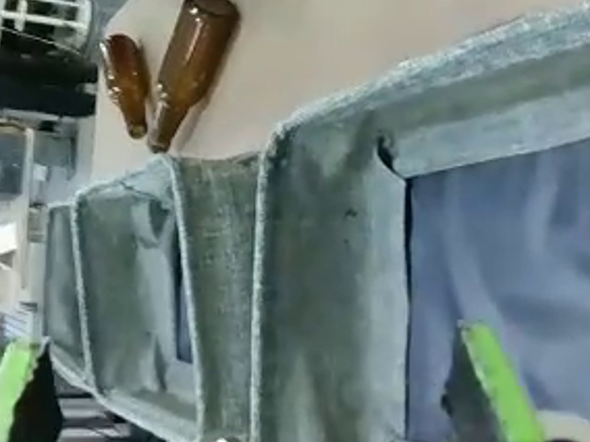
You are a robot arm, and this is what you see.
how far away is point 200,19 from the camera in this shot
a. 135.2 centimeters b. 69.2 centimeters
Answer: b.
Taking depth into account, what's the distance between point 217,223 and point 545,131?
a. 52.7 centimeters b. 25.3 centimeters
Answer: b.
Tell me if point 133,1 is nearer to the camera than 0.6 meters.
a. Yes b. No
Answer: b.
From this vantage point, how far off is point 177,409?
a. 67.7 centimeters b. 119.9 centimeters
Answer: a.
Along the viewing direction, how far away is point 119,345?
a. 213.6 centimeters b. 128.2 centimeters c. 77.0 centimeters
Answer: c.
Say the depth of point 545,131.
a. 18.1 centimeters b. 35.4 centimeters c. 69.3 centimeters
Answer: b.
